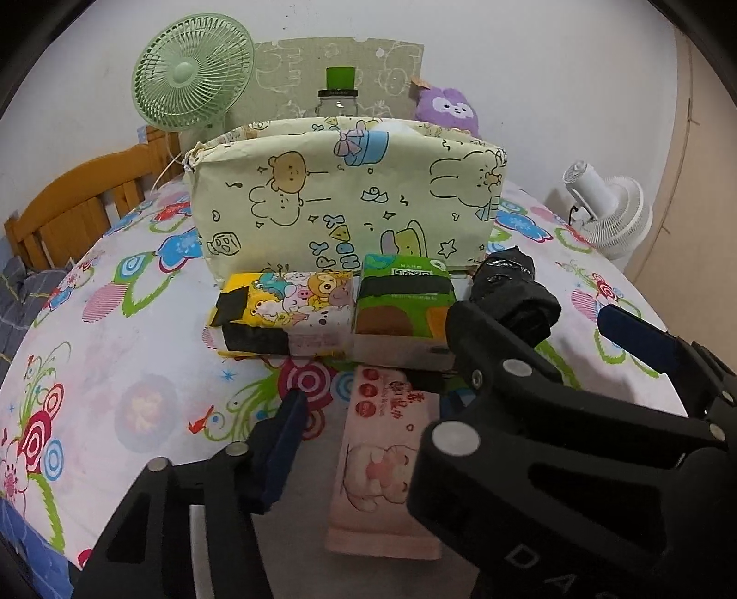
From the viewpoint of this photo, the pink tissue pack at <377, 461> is 10 cm away.
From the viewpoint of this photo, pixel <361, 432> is 11 cm away.
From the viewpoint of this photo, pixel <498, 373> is 6 cm away.
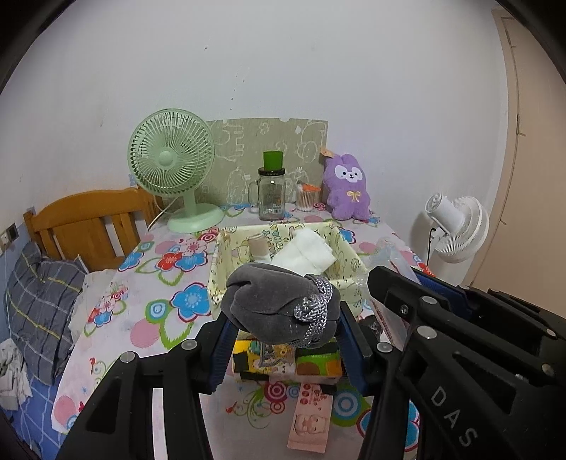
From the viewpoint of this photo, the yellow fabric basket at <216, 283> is 24 cm away.
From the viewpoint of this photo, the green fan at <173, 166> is 41 cm away.
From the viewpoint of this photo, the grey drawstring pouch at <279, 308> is 9 cm away.
